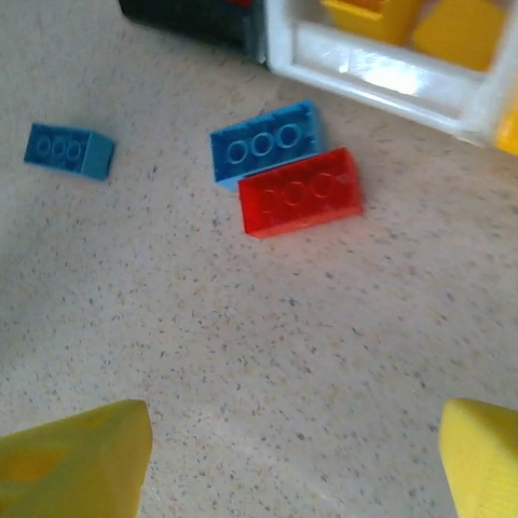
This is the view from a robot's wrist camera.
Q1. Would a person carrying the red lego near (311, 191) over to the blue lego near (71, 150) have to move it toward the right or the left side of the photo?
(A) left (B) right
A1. (A) left

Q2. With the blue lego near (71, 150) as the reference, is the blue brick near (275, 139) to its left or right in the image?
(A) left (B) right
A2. (B) right

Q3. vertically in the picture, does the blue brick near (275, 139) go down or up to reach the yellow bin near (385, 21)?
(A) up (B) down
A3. (A) up

